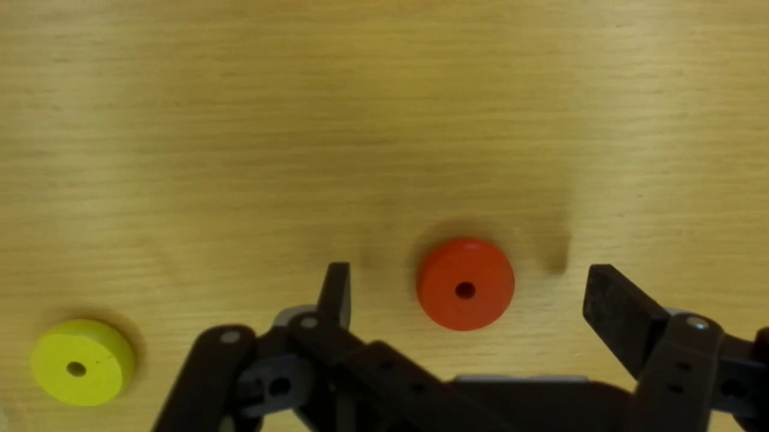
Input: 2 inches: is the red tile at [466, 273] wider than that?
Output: no
